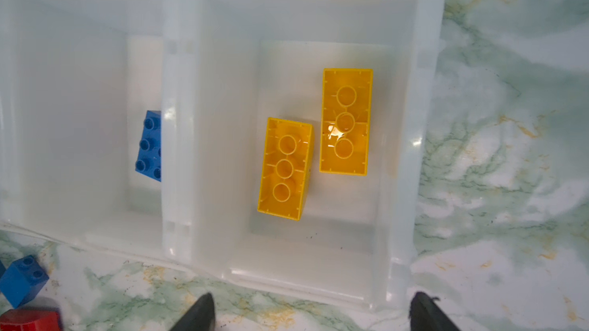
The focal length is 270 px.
Question: what in-plane offset gets the end effector aligned with the yellow lego near 288,143 in the wrist cam view
Use meters.
Answer: Shift 0.013m to the left and 0.012m up.

Question: how far in front of the tool tip is the yellow lego near 288,143, along the approach
Use meters.
Answer: Roughly 0.106m.

Question: How long is a straight line from the fingertips to the blue block near 24,279 (meters)?
Answer: About 0.337m straight-line.

Question: Which way must you shift to be aligned with the blue lego near 148,160: left or right?
Answer: Left.

Question: Tell me whether the jaws would still fall short of the blue lego near 148,160 once pushed 0.064m along their axis. True or false?
Answer: true

